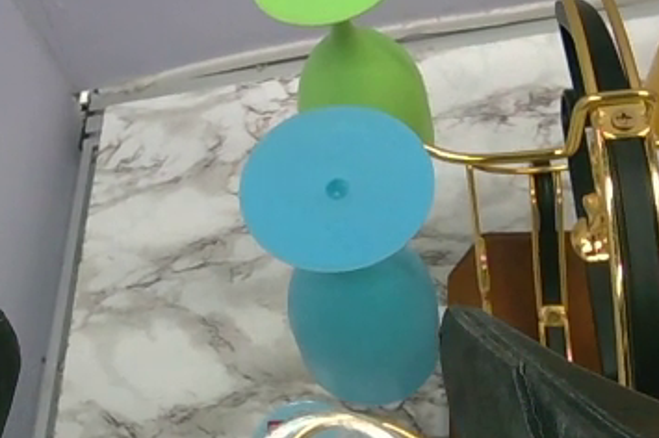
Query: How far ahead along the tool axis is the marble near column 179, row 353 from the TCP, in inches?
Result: 8.3 inches.
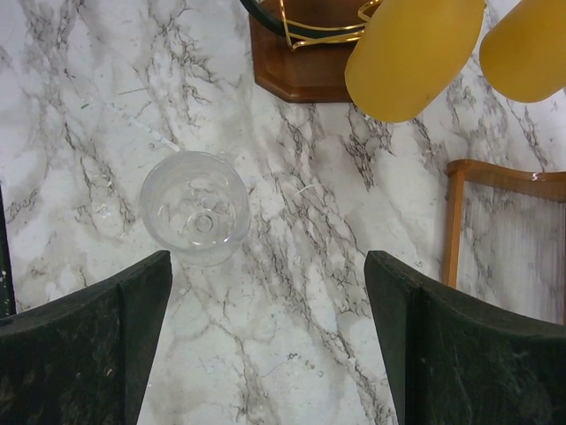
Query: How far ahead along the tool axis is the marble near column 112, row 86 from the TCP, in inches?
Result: 10.4 inches.
